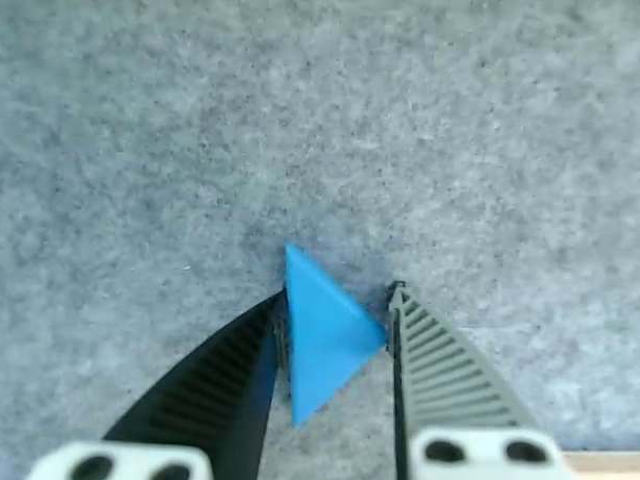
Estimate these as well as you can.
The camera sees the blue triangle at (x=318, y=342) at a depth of 5 inches.
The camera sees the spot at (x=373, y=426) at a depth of 6 inches.
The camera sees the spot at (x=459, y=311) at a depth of 5 inches.
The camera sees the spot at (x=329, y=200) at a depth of 5 inches.
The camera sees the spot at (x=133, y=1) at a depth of 5 inches.
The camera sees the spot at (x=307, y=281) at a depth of 5 inches.
